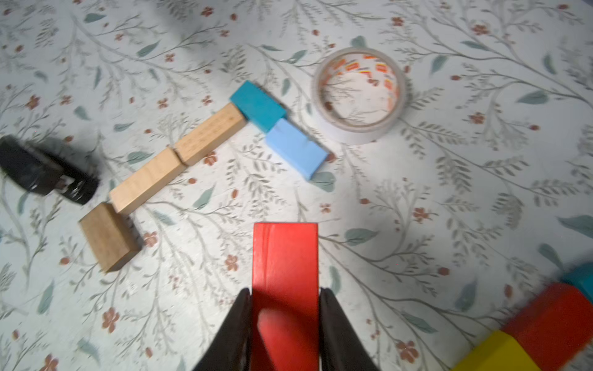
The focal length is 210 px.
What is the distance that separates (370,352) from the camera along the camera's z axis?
173 millimetres

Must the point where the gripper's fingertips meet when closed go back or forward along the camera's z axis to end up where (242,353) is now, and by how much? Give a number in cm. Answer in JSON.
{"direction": "back", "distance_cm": 2.1}

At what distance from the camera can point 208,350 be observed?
63mm

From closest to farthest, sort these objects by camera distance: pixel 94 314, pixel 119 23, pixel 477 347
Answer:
pixel 477 347 < pixel 94 314 < pixel 119 23

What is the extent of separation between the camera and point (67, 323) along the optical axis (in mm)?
198

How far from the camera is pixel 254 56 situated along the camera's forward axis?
259 millimetres

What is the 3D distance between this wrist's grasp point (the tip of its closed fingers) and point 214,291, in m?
0.129

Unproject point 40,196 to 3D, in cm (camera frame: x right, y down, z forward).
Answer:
(-28.1, 1.6, 23.6)

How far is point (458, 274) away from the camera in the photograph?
18.1cm

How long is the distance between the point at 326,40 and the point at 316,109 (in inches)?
4.34

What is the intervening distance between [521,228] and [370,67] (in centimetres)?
20.0

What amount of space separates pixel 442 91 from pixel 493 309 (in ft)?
0.646

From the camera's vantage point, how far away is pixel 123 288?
20.2cm

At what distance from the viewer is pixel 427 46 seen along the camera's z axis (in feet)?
0.787

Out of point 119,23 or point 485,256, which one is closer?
point 485,256

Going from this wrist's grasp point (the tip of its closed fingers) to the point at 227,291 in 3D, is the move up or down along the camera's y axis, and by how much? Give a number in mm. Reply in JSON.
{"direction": "down", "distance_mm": 44}

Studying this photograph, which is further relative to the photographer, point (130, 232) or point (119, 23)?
point (119, 23)

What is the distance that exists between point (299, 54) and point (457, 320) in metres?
0.294

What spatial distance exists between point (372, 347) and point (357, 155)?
0.160m

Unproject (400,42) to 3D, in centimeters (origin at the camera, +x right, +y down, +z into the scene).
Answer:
(13.4, -15.3, 24.4)

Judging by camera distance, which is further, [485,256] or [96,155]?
[96,155]

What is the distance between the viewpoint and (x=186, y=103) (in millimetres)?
251

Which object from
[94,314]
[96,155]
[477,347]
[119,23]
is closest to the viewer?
[477,347]

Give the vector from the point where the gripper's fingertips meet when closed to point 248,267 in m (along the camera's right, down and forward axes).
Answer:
(-0.037, 0.025, 0.102)

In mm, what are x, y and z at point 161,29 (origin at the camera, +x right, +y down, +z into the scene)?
(-172, -194, 284)

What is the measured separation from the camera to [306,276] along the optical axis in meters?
0.084

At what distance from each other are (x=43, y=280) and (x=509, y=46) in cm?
54.6
